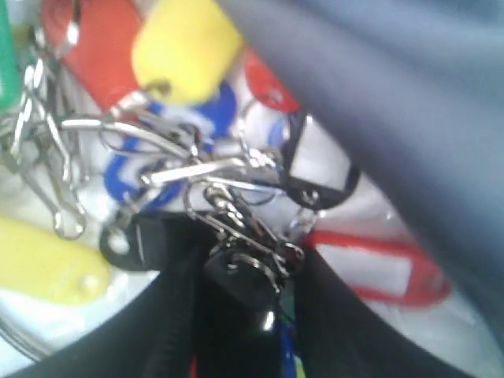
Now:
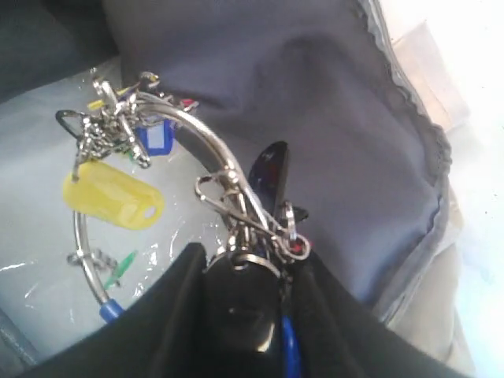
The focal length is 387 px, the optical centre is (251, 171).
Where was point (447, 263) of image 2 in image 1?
out of view
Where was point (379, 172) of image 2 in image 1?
out of view
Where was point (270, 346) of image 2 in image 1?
on the gripper
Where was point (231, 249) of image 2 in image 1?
moved
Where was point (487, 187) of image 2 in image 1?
out of view
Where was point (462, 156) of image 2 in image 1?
out of view
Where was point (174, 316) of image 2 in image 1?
on the gripper
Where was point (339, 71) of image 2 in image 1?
out of view
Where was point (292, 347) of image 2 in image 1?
on the gripper
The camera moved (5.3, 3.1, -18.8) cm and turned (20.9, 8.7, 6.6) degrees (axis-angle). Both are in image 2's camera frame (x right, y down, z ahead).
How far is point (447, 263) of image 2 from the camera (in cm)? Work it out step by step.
In image 1: out of view, so can't triangulate
Depth ≈ 28.6 cm
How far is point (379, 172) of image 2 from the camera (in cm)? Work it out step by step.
In image 1: out of view, so can't triangulate
Depth ≈ 26.4 cm
